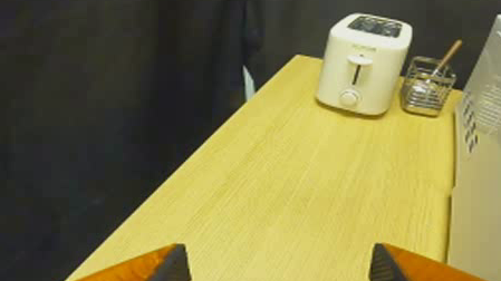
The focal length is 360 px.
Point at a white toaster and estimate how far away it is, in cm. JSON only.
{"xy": [369, 40], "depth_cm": 49.3}
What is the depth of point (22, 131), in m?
0.389
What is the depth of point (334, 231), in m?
0.377
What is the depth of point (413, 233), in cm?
37.8
